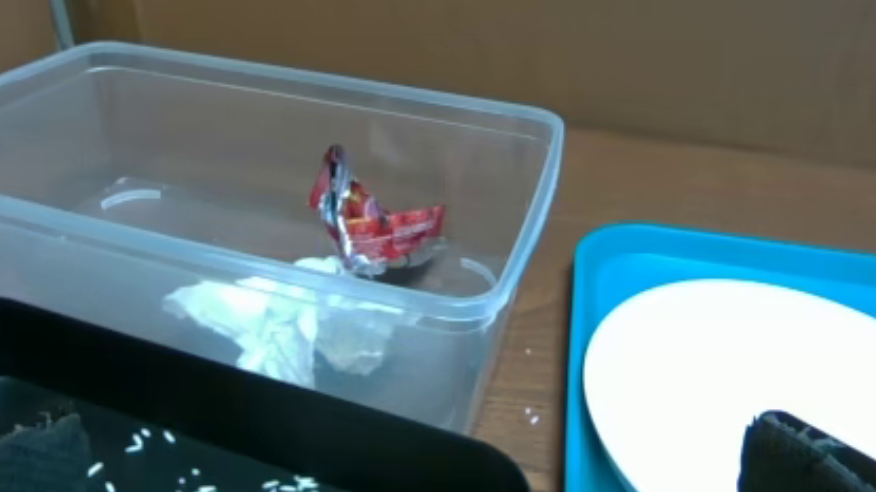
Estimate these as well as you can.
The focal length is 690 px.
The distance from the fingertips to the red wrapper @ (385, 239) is 24.9 cm.
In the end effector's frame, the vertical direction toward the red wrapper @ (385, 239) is down.
